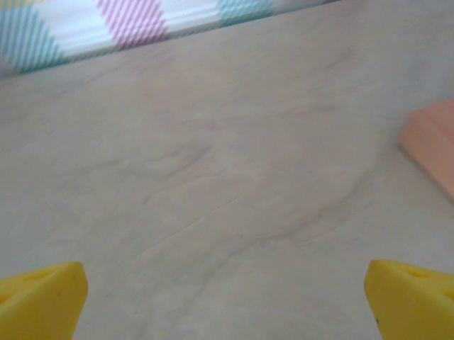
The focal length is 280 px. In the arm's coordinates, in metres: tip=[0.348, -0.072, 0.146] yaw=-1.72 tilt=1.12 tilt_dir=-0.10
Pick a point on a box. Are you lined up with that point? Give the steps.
Box: pixel (431, 142)
Spot straight below the gripper: (246, 333)
Gap right in the picture ≈ 0.164 m
Gap up in the picture ≈ 0.129 m
Picture right, in the arm's axes = (cos(yaw), sin(yaw)) = (cos(-1.72), sin(-1.72)) = (-0.149, -0.989)
Picture up, in the arm's axes = (-sin(yaw), cos(yaw)) = (0.989, -0.149)
Move = gap right × picture right + gap up × picture up = 0.164 × (-0.149, -0.989) + 0.129 × (0.989, -0.149) = (0.103, -0.181) m
Target = tip + move = (0.348, -0.072) + (0.103, -0.181) = (0.451, -0.253) m
Distance to move = √(0.103² + (-0.181)²) = 0.208 m
Lined up (within 0.02 m)? 0.208 ≥ 0.02, so no
